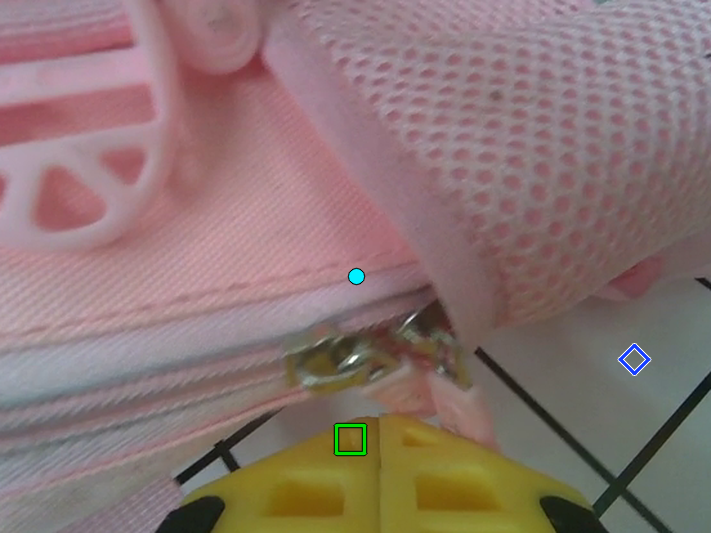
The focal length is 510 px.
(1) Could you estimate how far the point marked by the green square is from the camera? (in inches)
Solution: 3.2 inches.
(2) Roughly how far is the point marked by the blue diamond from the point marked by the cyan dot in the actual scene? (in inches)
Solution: About 6.4 inches, straight-line.
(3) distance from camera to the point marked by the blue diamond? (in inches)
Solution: It's about 7.8 inches away.
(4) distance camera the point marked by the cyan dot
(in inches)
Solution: It's about 3.3 inches away.
